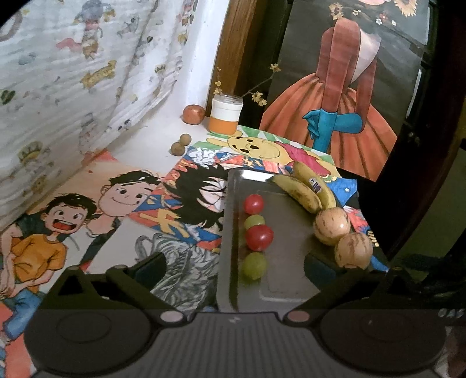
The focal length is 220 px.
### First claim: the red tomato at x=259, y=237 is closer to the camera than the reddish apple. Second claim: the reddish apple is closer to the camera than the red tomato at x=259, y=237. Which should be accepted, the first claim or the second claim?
the first claim

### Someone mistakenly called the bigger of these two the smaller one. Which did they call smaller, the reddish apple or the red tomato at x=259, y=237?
the reddish apple

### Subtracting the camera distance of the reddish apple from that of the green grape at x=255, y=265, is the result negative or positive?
negative

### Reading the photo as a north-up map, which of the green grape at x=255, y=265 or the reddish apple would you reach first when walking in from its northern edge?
the reddish apple

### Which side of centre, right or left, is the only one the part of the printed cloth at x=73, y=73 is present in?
left

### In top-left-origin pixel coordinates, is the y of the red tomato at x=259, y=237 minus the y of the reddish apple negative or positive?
positive

